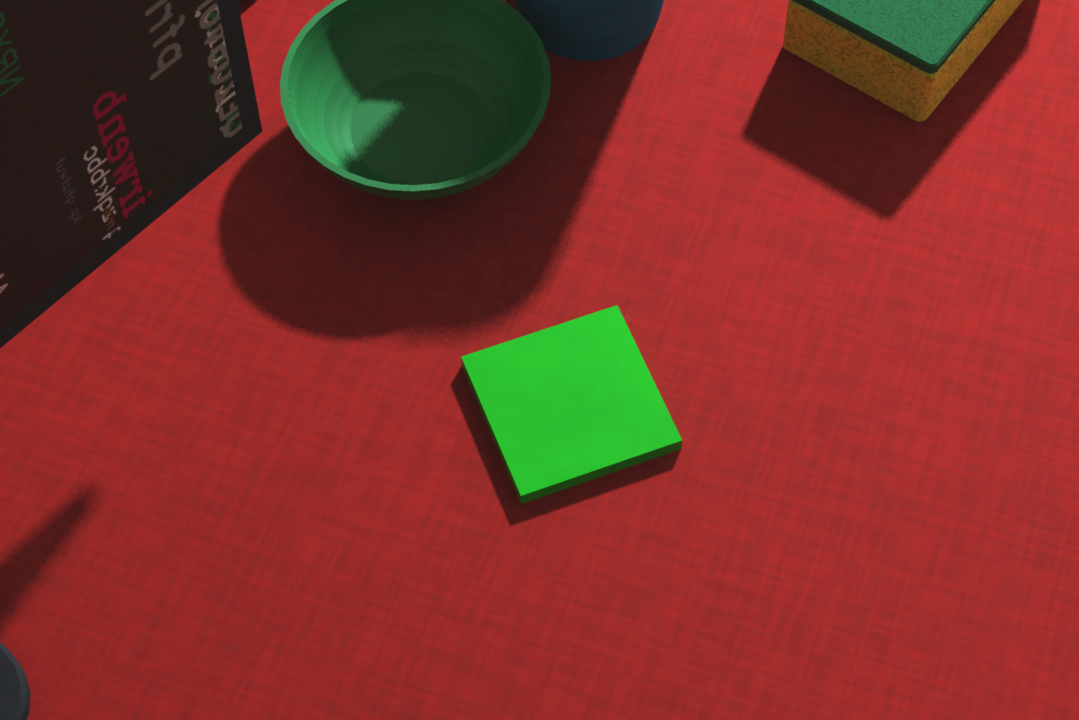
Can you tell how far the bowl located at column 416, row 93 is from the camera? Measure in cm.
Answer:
about 93.8cm
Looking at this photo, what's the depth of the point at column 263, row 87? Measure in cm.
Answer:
about 94.5cm
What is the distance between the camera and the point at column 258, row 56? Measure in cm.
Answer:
about 95.4cm
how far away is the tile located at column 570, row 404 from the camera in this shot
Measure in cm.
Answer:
about 85.5cm
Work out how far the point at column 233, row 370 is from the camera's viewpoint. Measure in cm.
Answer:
about 87.2cm
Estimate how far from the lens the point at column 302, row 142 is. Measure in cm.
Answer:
about 88.6cm
